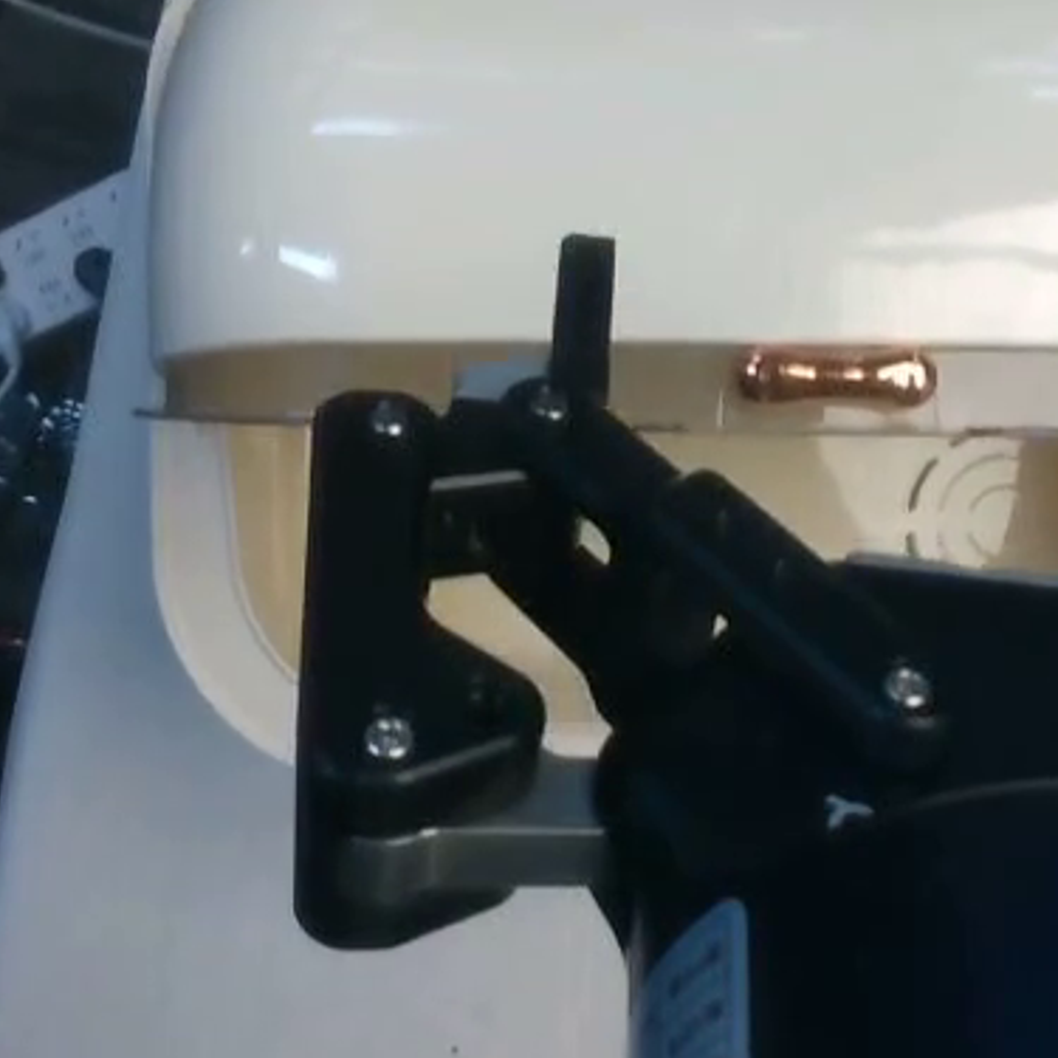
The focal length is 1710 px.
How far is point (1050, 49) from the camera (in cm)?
39.0
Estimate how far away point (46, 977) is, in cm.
65.0
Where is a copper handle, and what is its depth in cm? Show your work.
Pixel: (839, 373)
Edge pixels: (737, 379), (935, 379)
Size in the image = 935 - 737 = 198 px
Real size: about 4.3 cm
Depth = focal length * real size / size in the image = 1710 * 4.3 / 198 = 37.1 cm
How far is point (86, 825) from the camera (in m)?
0.649
